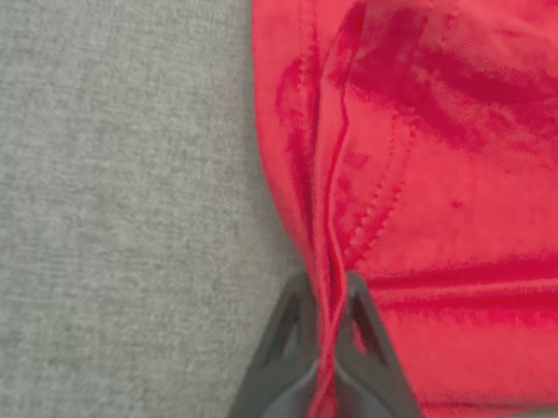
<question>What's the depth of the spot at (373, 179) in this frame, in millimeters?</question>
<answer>About 123 mm.</answer>
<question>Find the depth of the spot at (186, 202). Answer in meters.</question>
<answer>About 0.111 m.</answer>
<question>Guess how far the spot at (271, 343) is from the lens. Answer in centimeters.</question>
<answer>About 8.5 cm.</answer>
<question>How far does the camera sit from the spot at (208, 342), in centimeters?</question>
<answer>About 9.9 cm.</answer>
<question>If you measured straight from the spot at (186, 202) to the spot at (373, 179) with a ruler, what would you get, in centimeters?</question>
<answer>About 4.3 cm.</answer>
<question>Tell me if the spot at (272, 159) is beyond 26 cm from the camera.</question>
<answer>No.</answer>
